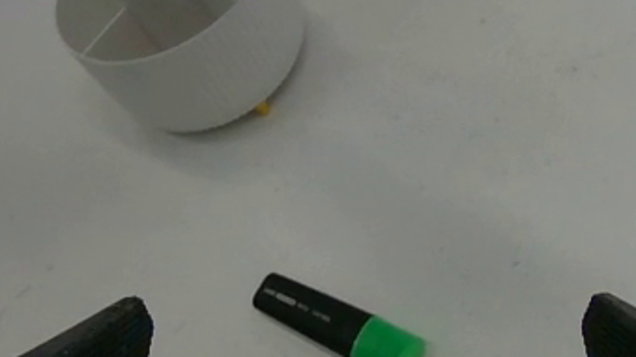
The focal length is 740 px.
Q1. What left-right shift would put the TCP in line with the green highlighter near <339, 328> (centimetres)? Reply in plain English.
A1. The off-center distance of the green highlighter near <339, 328> from the gripper centerline is 1.7 centimetres left.

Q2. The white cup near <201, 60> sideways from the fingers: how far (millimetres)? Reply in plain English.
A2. Measured sideways from the fingers, the position of the white cup near <201, 60> is 101 millimetres left.

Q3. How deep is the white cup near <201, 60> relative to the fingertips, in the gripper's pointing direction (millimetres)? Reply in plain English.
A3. The axial distance from the jaws to the white cup near <201, 60> is 264 millimetres.

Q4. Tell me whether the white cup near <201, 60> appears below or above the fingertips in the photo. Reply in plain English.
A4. In the photo, the white cup near <201, 60> is above the fingertips.

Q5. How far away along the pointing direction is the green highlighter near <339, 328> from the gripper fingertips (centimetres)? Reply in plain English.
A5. The approach-axis offset between the TCP and the green highlighter near <339, 328> is 12.4 centimetres.

